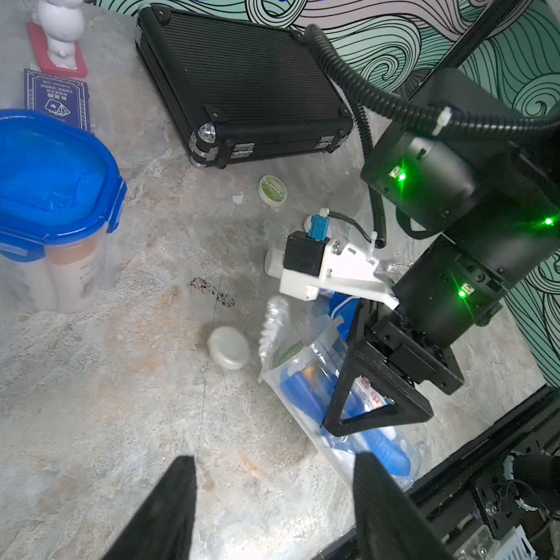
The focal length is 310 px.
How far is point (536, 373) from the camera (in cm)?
62.0
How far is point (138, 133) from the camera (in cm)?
39.4
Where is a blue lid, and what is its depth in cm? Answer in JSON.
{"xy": [29, 176], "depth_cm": 18.2}
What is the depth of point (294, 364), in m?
0.260
